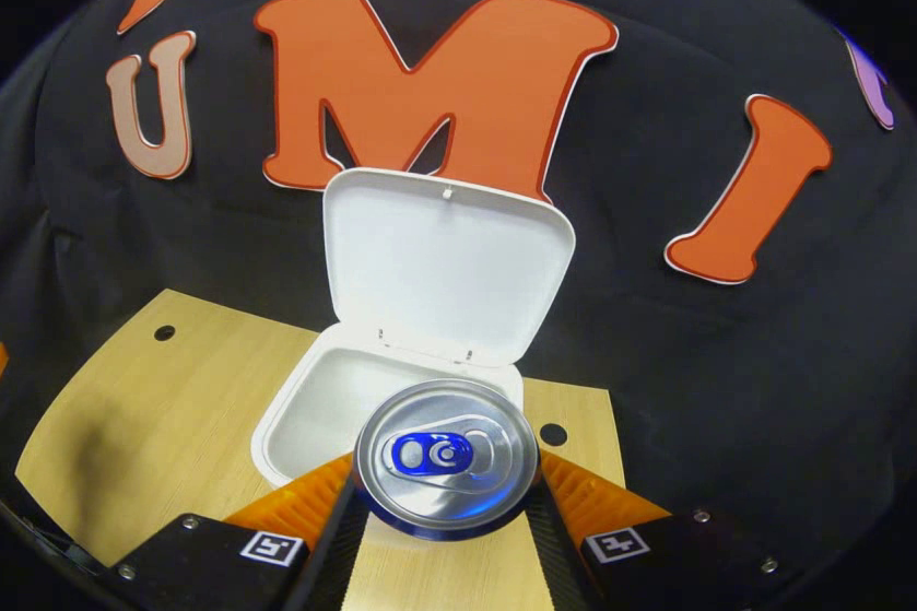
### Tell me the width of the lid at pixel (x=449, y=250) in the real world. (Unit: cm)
About 18.7 cm, judging by the image.

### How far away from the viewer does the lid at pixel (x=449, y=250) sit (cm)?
It's roughly 24.9 cm from the lens.

